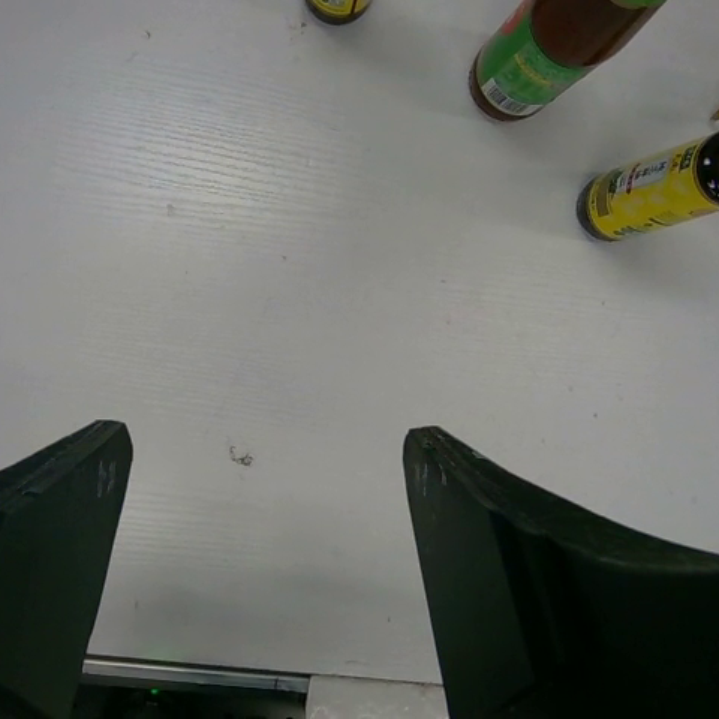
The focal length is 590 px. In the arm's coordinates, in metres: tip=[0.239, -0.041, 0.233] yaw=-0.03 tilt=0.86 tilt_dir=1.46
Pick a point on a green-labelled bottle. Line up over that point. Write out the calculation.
Green-labelled bottle: pixel (532, 51)
Going straight down, the gripper lands at: (245, 387)
Offset right in the image ≈ 0.141 m
Offset up in the image ≈ 0.175 m
Image right, in the arm's axes = (cos(yaw), sin(yaw)) = (cos(-0.03), sin(-0.03)) = (1.000, -0.030)
Image up, in the arm's axes = (-sin(yaw), cos(yaw)) = (0.030, 1.000)
Move = offset right * image right + offset up * image up = 0.141 * (1.000, -0.030) + 0.175 * (0.030, 1.000) = (0.146, 0.171) m
New position = tip + move = (0.239, -0.041) + (0.146, 0.171) = (0.385, 0.130) m
Length of the move = sqrt(0.146^2 + 0.171^2) = 0.225 m
Lined up before the move (within 0.02 m)? 0.225 >= 0.02, so no
